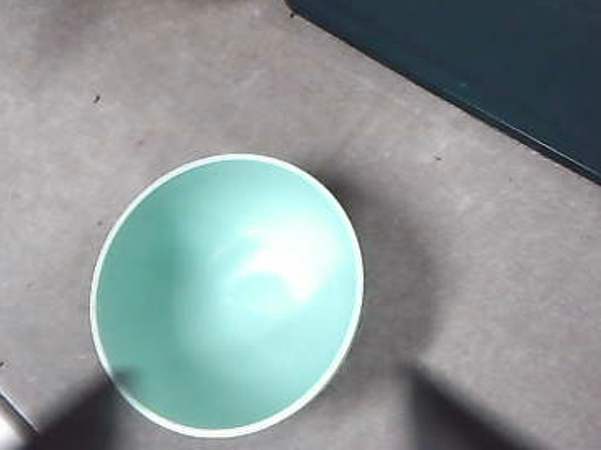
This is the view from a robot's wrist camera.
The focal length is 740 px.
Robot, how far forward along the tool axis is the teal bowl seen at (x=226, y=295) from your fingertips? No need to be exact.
Close to 22 centimetres.
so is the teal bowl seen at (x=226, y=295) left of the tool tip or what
yes
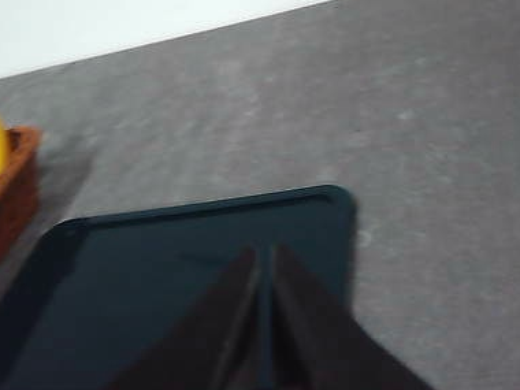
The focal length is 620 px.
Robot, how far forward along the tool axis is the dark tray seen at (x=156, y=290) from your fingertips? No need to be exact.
Close to 26 centimetres.
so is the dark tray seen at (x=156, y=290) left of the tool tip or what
yes
